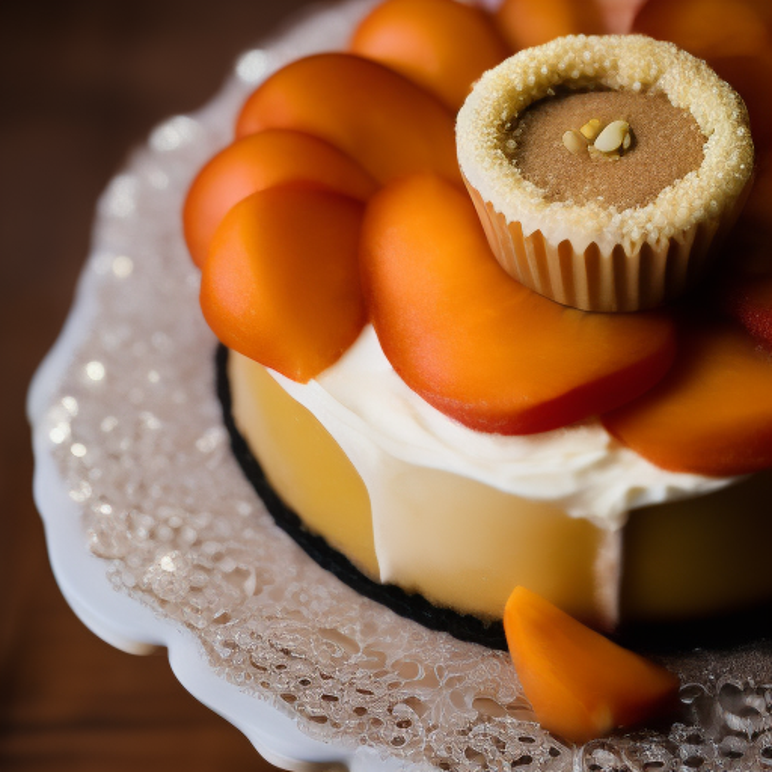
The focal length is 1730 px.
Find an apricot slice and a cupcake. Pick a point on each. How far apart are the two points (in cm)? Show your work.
Apricot slice: pixel (492, 323), depth ≈ 28.2 cm
Cupcake: pixel (605, 168), depth ≈ 28.3 cm
Gap in the image plane ≈ 3.1 cm
Depth gap = 28.3 - 28.2 = 0.1 cm
Total distance = √(gap in the image plane² + depth gap²) = √(3.1² + 0.1²) = 3.1 cm
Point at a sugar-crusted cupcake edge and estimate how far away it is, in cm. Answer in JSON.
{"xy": [608, 74], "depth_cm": 29.8}
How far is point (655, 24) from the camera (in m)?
0.320
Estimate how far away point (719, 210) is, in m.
0.273
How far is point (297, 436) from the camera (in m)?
0.314
